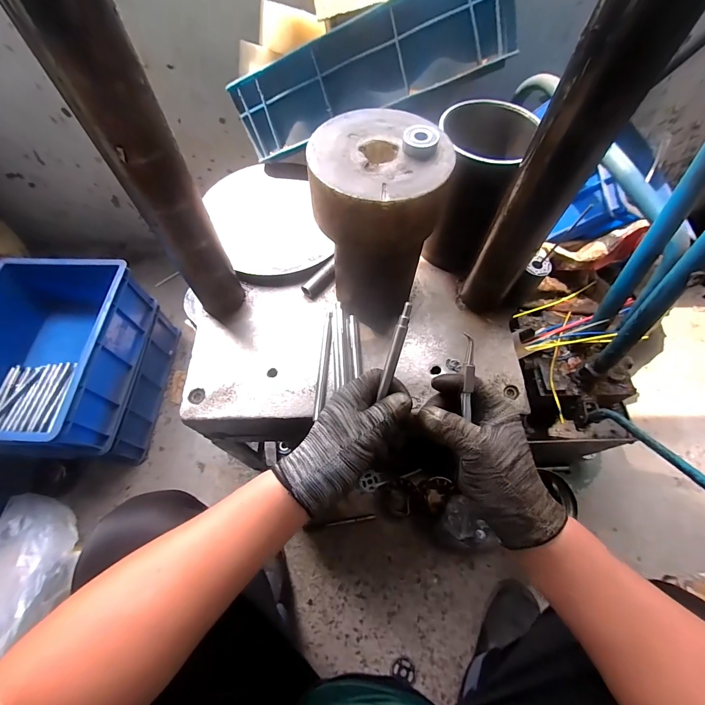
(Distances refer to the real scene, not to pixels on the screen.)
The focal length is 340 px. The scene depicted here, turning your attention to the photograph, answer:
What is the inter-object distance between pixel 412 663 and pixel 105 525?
2.107 feet

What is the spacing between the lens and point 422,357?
1.553ft

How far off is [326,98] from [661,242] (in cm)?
50.8

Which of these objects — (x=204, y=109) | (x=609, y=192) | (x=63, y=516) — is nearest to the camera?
(x=609, y=192)

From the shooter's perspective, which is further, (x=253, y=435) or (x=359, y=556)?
(x=359, y=556)

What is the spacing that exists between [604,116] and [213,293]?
0.452 meters

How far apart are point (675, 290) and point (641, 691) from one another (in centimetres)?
38.7

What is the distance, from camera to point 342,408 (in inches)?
12.34

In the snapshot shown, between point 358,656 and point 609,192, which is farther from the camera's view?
point 358,656

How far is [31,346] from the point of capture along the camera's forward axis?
0.809 meters

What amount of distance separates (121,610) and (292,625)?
1.838ft

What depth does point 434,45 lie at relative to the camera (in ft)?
1.565

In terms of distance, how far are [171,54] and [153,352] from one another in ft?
2.143

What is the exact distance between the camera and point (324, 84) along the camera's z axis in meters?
0.519

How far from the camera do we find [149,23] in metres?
0.654

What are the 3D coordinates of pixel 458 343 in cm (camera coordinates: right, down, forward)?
(15.3, -1.3, 48.6)

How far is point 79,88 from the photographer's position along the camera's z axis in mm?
246

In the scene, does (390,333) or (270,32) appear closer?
(390,333)

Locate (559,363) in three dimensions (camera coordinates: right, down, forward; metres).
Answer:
(0.346, 0.018, 0.562)

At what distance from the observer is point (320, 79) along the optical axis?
51.5 cm

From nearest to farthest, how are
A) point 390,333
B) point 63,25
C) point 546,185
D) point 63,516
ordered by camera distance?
1. point 63,25
2. point 546,185
3. point 390,333
4. point 63,516

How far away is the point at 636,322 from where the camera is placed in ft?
1.450

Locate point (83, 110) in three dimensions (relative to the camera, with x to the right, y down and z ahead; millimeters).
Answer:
(-207, -186, 259)
